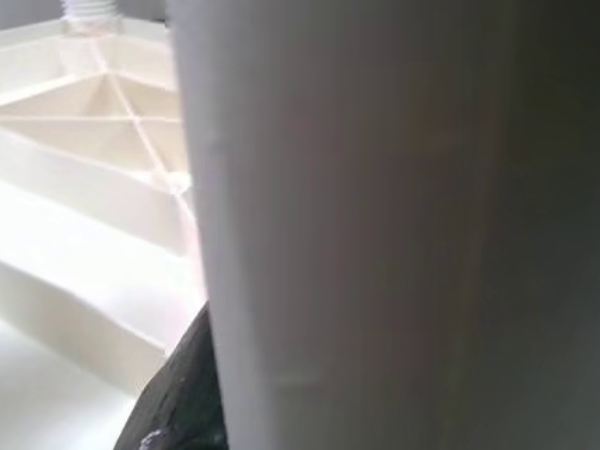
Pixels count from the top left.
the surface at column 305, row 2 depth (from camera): 4.5 cm
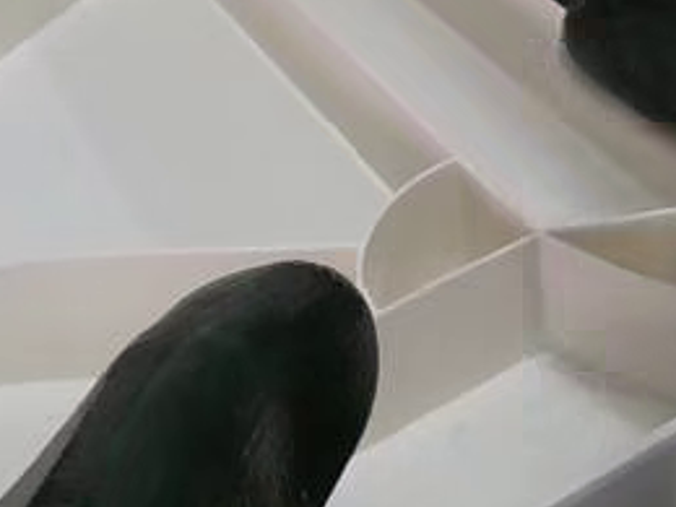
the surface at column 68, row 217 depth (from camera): 28.9 cm
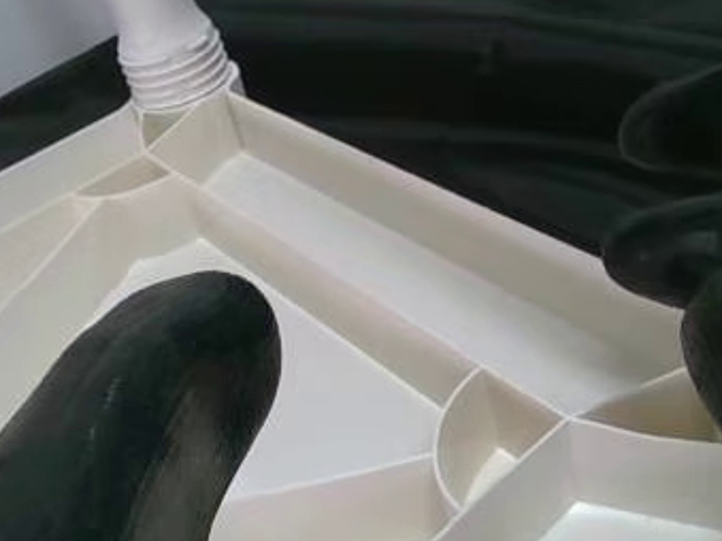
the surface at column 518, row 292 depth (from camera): 27.2 cm
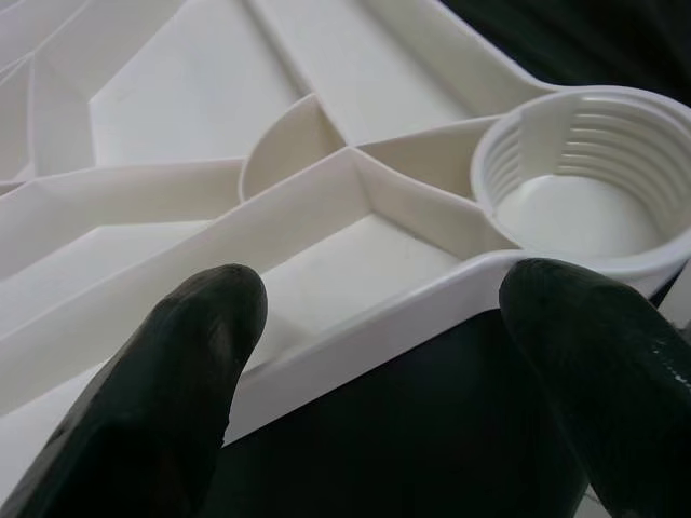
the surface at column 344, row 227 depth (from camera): 14.7 cm
